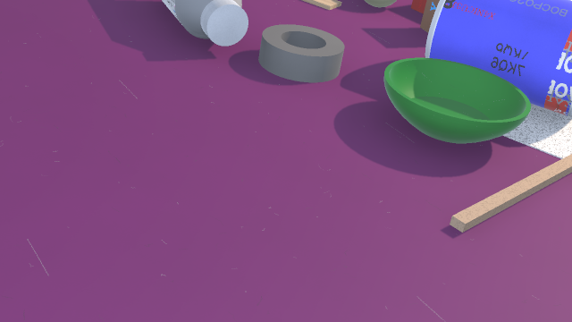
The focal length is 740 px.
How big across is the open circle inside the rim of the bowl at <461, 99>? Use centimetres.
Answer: roughly 8.5 cm
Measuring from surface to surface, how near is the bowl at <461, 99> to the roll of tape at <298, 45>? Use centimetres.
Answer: roughly 4.2 cm
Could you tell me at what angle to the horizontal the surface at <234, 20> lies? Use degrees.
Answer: roughly 90°
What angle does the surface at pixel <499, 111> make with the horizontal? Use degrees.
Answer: roughly 46°
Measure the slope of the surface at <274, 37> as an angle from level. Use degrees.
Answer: roughly 0°
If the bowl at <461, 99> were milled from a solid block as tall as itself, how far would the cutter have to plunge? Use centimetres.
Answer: roughly 2.0 cm
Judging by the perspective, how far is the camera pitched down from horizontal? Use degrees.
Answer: roughly 29°
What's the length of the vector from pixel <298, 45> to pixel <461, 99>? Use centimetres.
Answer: roughly 12.3 cm
